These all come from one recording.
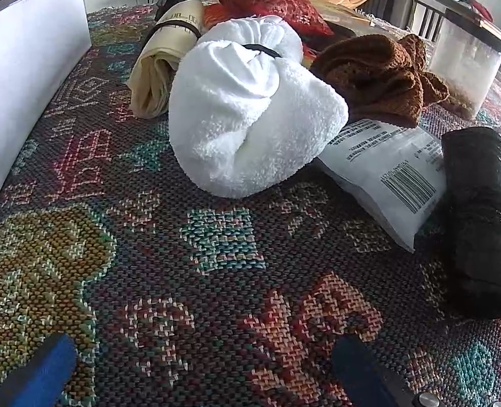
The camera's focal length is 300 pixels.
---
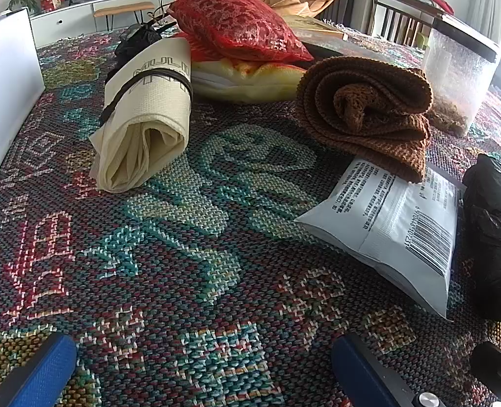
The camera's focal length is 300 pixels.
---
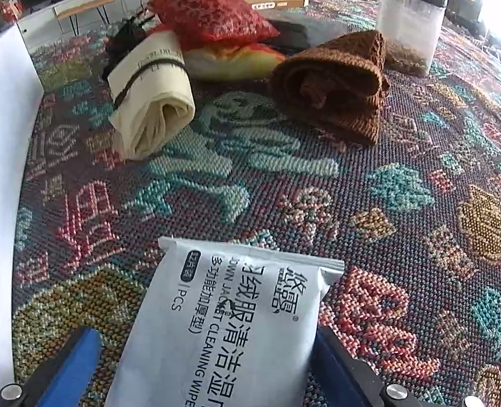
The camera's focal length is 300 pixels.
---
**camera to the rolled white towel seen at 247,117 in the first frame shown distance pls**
113 millimetres from the camera.

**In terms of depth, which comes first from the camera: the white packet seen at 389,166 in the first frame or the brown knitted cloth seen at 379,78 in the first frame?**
The white packet is closer to the camera.

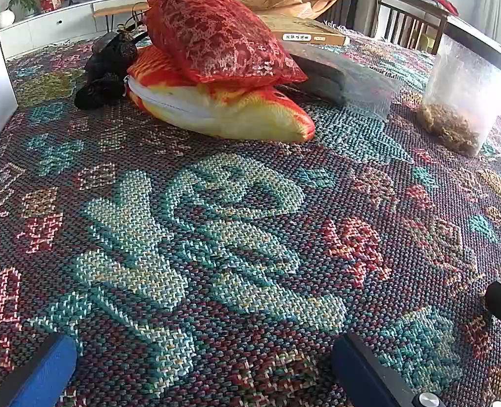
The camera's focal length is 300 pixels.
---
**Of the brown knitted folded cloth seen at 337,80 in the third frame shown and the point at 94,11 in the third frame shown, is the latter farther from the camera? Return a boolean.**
true

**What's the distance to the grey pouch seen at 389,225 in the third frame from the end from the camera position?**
I'd estimate 129 millimetres.

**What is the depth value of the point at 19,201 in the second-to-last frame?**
About 169 millimetres.

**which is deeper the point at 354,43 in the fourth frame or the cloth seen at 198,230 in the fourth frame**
The point at 354,43 in the fourth frame sits farther back.

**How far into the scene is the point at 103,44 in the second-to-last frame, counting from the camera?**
366 millimetres from the camera.

